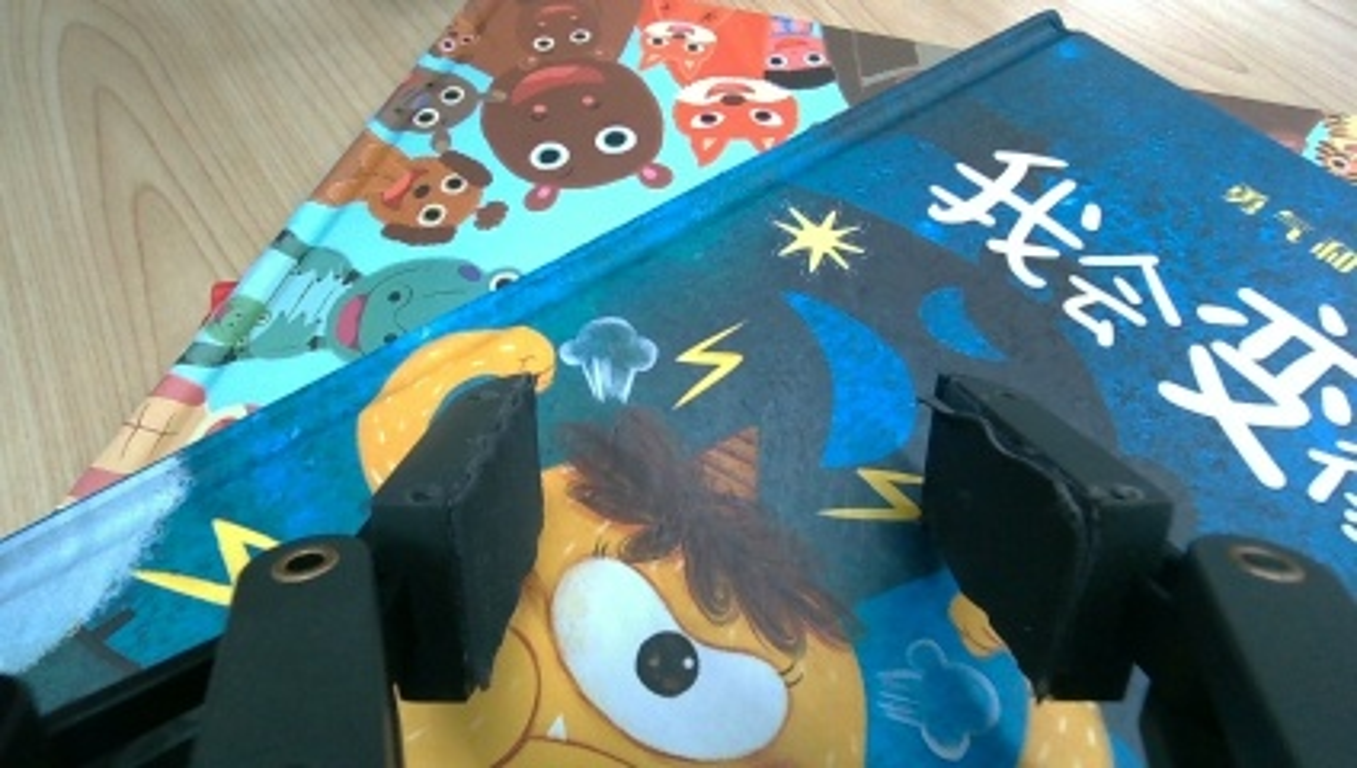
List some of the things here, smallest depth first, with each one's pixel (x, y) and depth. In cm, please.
- blue picture book: [737, 561], 10.2 cm
- colorful animal book: [523, 136], 16.2 cm

